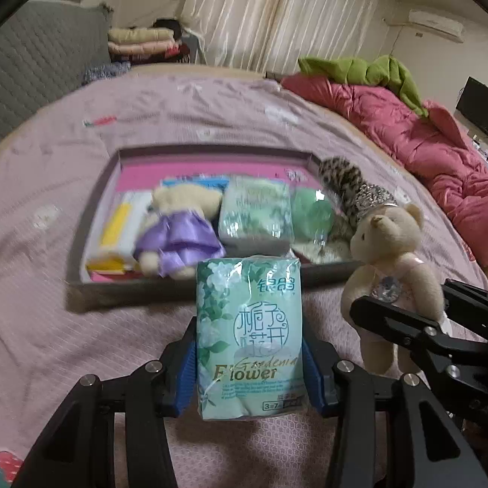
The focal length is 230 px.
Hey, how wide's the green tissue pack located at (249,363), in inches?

approximately 1.8 inches

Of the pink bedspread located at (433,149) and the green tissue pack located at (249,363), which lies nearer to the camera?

the green tissue pack

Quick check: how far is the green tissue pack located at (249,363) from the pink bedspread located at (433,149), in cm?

approximately 88.5 centimeters

